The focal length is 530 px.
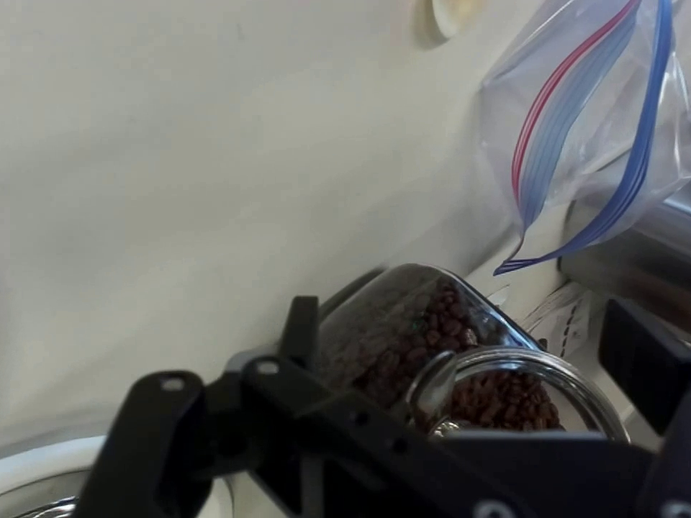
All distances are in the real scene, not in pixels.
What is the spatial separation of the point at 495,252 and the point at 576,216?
111mm

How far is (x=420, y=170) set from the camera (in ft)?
1.08

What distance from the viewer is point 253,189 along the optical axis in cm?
25.8

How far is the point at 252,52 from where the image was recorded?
22.6cm

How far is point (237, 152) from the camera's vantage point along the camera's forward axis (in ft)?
0.80

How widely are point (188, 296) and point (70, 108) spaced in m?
0.10

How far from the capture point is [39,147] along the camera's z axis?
0.19m

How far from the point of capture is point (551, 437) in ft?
0.31

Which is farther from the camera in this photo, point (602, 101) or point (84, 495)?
point (602, 101)

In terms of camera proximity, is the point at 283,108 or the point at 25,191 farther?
the point at 283,108

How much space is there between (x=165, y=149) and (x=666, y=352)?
19.3 centimetres

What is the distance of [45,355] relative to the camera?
0.758ft

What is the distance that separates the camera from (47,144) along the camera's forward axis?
0.19 metres

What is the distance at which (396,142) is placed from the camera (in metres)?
0.30

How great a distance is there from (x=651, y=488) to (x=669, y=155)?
0.30 m

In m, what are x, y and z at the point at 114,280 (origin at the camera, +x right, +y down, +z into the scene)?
(-0.101, 0.009, 0.235)

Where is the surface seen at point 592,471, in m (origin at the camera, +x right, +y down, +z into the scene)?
(0.041, 0.035, 0.086)

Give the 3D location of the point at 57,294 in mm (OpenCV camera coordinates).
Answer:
(-119, 15, 222)

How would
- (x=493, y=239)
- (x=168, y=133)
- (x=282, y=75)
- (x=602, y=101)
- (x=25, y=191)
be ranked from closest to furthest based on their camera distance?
(x=25, y=191), (x=168, y=133), (x=282, y=75), (x=602, y=101), (x=493, y=239)

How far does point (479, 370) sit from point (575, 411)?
5.7 centimetres

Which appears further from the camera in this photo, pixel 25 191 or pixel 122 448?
pixel 25 191

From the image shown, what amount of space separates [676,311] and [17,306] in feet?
1.62

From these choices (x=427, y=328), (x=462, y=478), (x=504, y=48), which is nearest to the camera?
(x=462, y=478)
